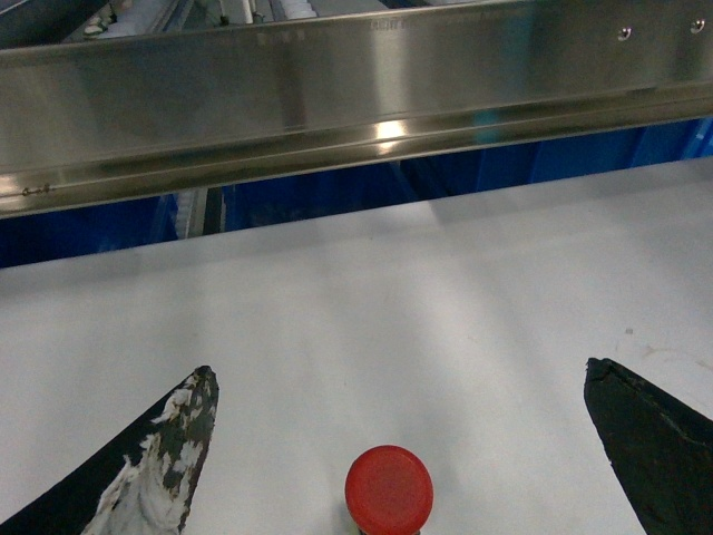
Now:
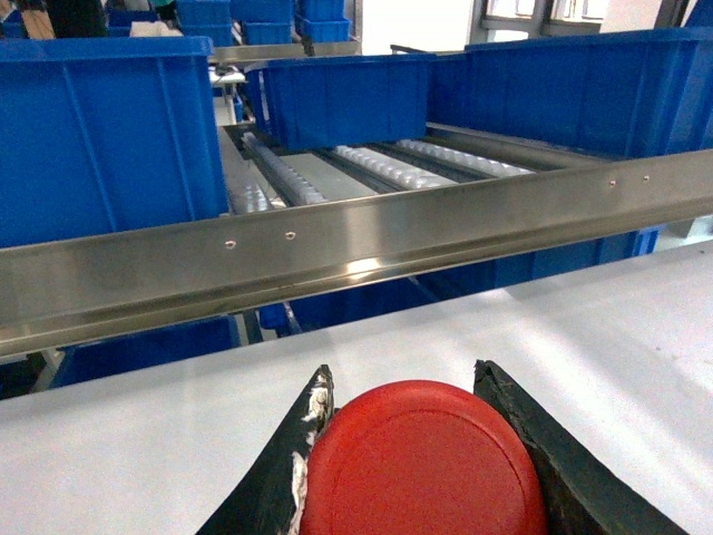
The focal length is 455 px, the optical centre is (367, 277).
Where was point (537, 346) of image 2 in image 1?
[434, 306]
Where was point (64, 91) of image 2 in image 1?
out of view
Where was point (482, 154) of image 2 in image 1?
out of view
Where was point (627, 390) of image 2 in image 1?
[542, 401]
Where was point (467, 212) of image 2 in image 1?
[317, 80]
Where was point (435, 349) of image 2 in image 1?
[276, 296]
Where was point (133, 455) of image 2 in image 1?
out of view
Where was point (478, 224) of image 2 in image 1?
[345, 103]
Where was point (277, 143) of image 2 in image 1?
out of view
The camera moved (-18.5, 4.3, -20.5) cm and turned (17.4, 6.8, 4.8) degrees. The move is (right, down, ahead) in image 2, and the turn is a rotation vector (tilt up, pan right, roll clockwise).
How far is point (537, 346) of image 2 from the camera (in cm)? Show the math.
In image 1: (434, 306)
Lens distortion: small
Without the rotation = (434, 306) rotated by (-17.4, -6.8, -4.8) degrees = (390, 447)
Shift in x = 390 - 537 = -147 px
Pixels from centre = 390 - 367 = 23 px
Depth = (focal length × move right - pixels from centre × move ahead) / shift = (455 × (-18.5) - 23 × (-20.5)) / (-147) = (-8417.5 - (-471.5)) / (-147) = -7946 / (-147) = 54.1 cm
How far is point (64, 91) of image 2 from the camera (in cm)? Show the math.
In image 1: out of view, so can't triangulate
Estimated depth ≈ 33.6 cm
